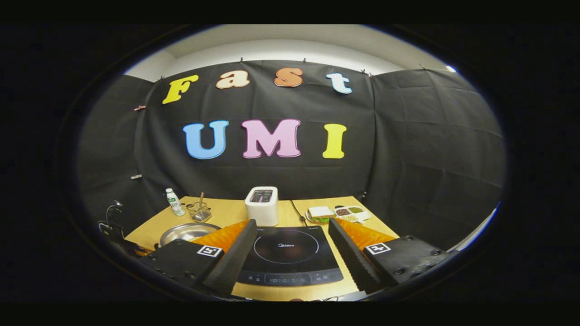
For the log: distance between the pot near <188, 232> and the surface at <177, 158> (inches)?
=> Around 27.4 in.
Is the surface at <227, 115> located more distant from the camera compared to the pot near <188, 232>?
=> yes
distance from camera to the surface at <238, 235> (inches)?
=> Estimated at 4.0 in.
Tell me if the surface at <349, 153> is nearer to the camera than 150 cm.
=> yes
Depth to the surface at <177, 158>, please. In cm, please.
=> Somewhere near 75.2 cm.
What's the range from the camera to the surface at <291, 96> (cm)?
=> Roughly 73.8 cm from the viewpoint.
